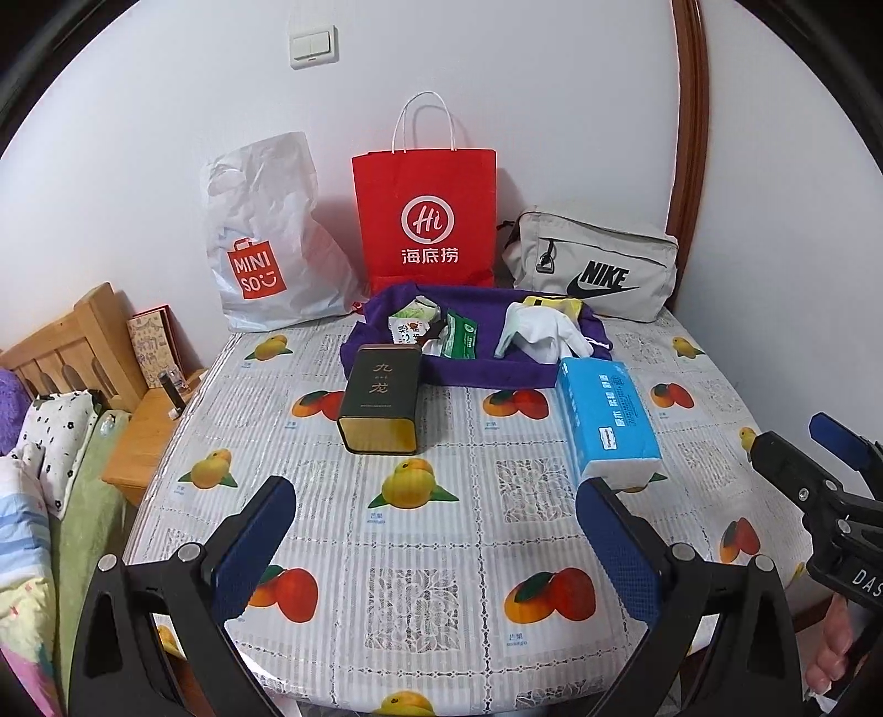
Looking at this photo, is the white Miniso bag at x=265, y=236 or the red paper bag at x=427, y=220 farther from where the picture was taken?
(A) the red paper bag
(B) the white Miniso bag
A
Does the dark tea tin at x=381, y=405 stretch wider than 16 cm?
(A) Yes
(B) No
B
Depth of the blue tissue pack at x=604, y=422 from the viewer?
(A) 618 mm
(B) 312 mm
B
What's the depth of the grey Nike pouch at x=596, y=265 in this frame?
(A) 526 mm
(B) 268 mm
A
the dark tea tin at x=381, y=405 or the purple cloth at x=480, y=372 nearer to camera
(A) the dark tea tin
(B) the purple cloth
A
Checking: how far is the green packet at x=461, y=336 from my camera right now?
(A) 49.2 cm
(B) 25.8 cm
A
